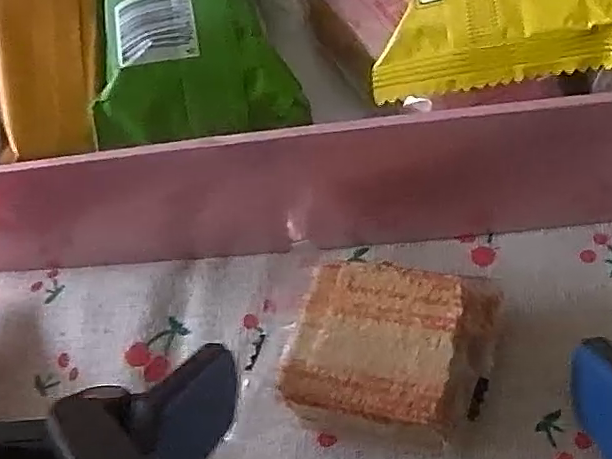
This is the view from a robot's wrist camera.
Question: Which direction, right or left, would the gold packet at pixel x=44, y=50 need to go to end up on the other side of the wafer pack as seen by the camera?
Options: right | left
Answer: right

Question: If pixels are streamed from the bottom row upward, does the wafer pack arrive before the gold packet at pixel x=44, y=50?
Options: yes | no
Answer: yes

Question: To stack the gold packet at pixel x=44, y=50 on top of the wafer pack, which way across the picture must the gold packet at pixel x=44, y=50 be moved, left or right?
Options: right | left
Answer: right

Question: Reading the picture downward from its upper edge, which comes last, the wafer pack or the gold packet at pixel x=44, y=50?
Options: the wafer pack | the gold packet
Answer: the wafer pack

